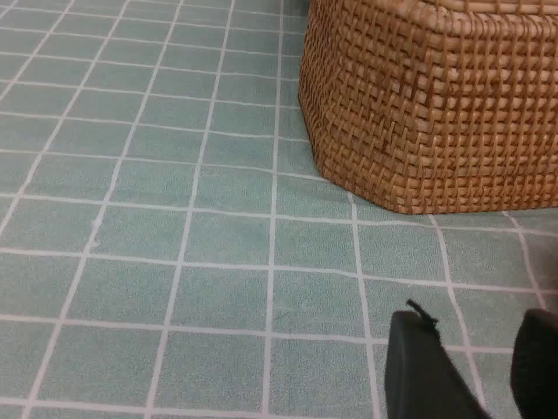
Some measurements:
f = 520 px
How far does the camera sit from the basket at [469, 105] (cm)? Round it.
25 cm
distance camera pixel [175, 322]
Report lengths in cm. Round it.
22 cm
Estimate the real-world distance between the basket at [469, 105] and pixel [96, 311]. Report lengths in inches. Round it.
8 in
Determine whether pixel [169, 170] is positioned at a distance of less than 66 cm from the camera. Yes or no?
Yes
